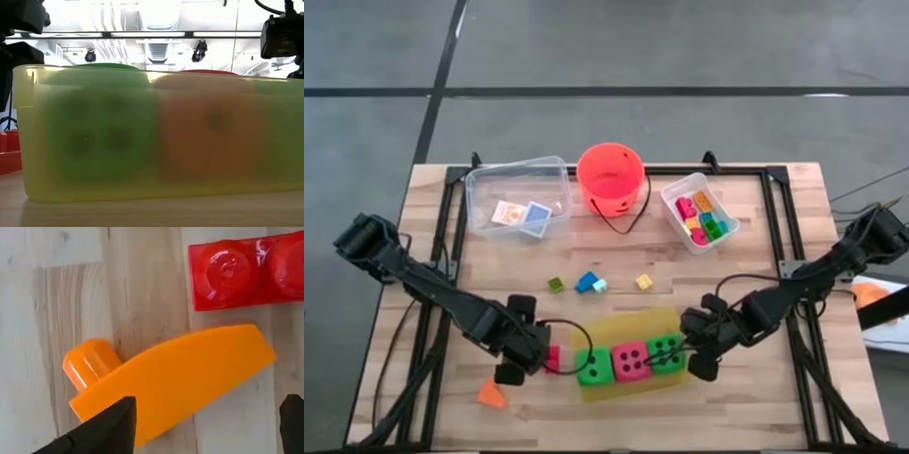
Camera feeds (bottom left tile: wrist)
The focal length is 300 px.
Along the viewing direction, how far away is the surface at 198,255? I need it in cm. 13.2 centimeters
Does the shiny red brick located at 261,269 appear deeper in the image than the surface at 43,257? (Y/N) N
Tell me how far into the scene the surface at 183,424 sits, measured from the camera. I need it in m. 0.174 meters
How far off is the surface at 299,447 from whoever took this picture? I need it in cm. 8.2 centimeters
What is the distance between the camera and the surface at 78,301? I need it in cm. 17.4 centimeters
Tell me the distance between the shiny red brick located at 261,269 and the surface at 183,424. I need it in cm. 9.8 centimeters
